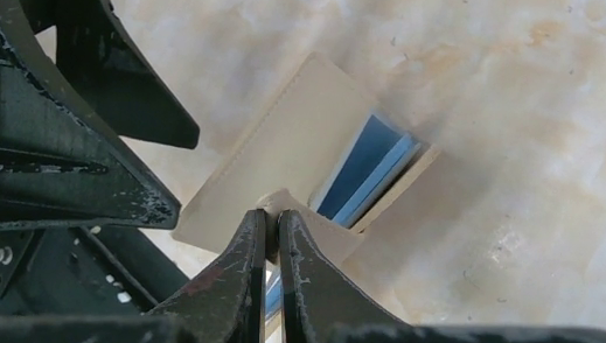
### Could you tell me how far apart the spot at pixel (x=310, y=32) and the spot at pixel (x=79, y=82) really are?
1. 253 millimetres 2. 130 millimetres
2.

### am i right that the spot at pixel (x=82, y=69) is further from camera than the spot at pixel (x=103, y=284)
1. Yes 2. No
2.

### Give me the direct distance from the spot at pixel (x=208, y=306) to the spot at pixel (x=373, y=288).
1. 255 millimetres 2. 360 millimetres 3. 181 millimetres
3.

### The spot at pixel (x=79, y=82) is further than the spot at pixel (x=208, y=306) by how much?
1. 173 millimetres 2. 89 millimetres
1.

